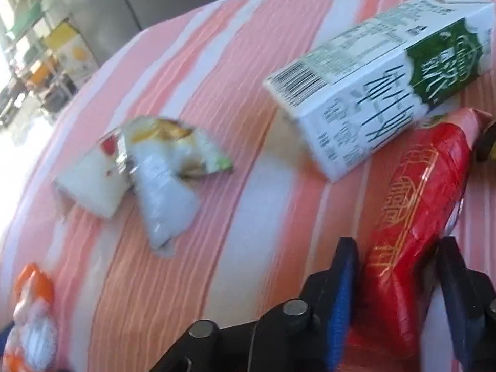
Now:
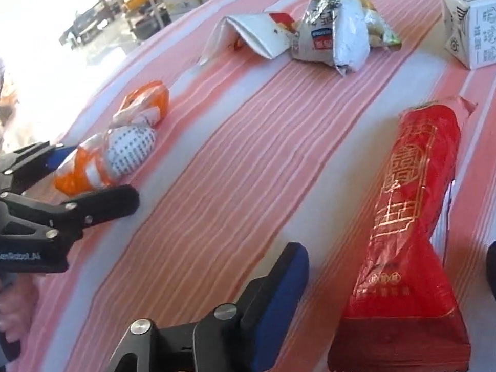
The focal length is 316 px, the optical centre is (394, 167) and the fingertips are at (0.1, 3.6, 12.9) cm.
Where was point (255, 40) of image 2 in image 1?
[88, 200]
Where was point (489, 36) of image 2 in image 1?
[345, 136]
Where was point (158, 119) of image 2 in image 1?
[48, 306]
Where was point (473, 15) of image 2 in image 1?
[308, 125]
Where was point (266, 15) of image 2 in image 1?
[99, 148]
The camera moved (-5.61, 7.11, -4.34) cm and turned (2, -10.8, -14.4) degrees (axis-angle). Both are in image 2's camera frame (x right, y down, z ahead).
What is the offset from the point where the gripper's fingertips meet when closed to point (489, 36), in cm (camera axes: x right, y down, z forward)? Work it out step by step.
Match in image 1: (345, 136)
Lens distortion: too large to triangulate
Depth by eye ≈ 17.8 cm
Right of the camera ≈ 5.9 cm
Down from the camera ≈ -8.1 cm
From the fingertips = (right, down, depth) − fingertips = (5.9, -8.1, 17.8) − (0.1, 3.6, 12.9) = (5.8, -11.7, 4.9) cm
Would closing now pinch that exact spot? no
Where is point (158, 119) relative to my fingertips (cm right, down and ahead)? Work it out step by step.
Match in image 1: (48, 306)
Lens distortion: too large to triangulate
Depth by eye ≈ 17.5 cm
Right of the camera ≈ -16.7 cm
Down from the camera ≈ -3.4 cm
From the fingertips = (right, down, depth) − fingertips = (-16.7, -3.4, 17.5) − (0.1, 3.6, 12.9) = (-16.8, -7.0, 4.6) cm
Would closing now pinch that exact spot? no
